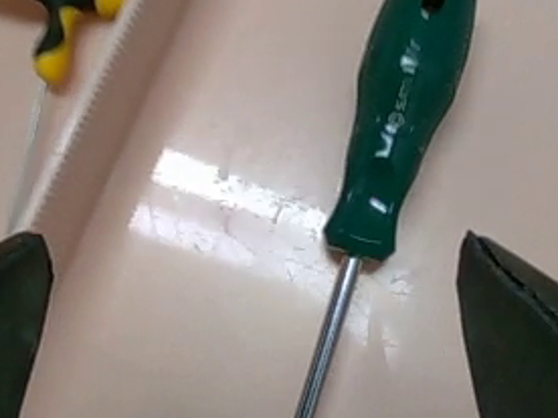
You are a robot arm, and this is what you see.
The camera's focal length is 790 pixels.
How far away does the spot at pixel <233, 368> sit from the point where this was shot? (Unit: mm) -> approx. 242 millimeters
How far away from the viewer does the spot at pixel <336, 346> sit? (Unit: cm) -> approx. 24.0 centimeters
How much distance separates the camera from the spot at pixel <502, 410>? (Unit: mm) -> approx. 123 millimeters
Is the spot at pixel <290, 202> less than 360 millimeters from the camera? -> yep
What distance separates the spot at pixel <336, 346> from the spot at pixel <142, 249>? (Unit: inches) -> approx. 2.7 inches
